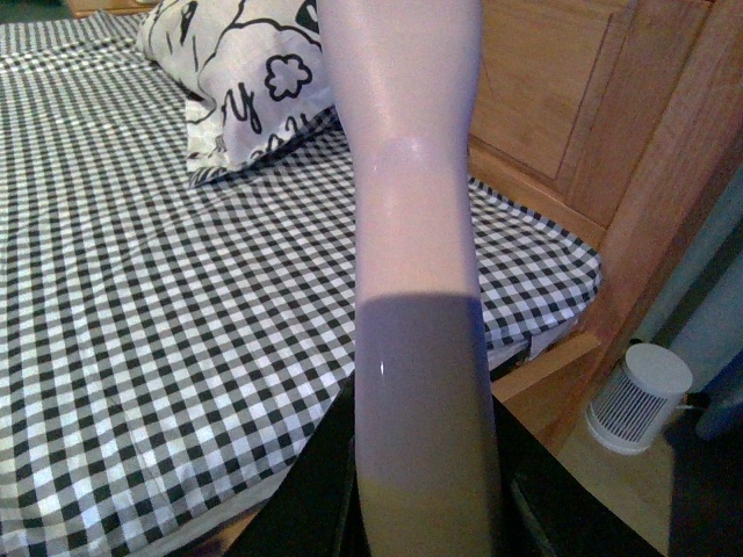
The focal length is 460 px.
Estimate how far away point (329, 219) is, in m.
0.56
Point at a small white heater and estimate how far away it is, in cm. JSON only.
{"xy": [636, 395], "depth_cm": 92.0}
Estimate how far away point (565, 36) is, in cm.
49.7
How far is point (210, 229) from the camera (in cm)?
53.5
